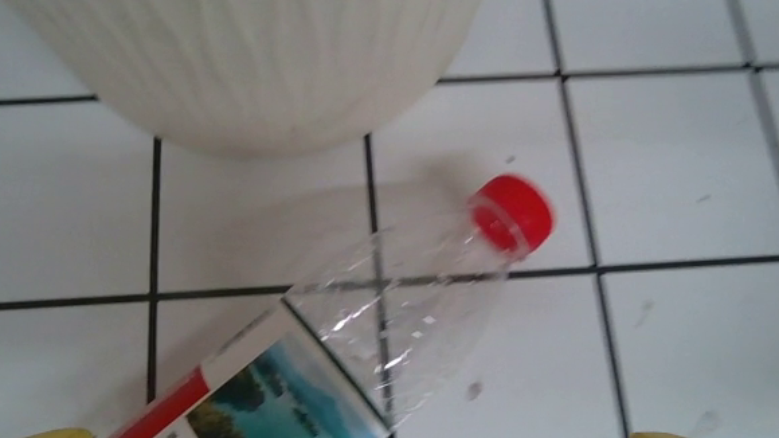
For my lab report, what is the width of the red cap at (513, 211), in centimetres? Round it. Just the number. 3
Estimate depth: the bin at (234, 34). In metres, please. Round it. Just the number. 0.15
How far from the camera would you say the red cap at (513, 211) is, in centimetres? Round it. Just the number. 20
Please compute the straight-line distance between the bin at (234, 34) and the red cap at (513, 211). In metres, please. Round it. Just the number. 0.11
